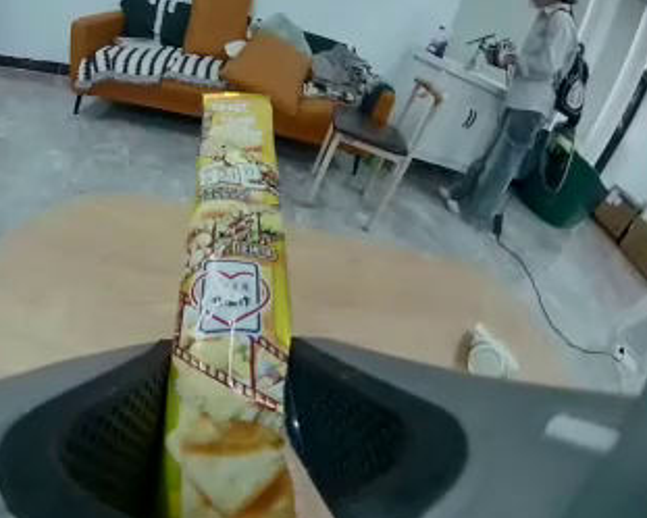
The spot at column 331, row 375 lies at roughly 4 in from the camera.
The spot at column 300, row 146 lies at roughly 75 in from the camera.
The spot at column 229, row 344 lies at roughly 4 in from the camera.
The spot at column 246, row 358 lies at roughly 4 in from the camera.
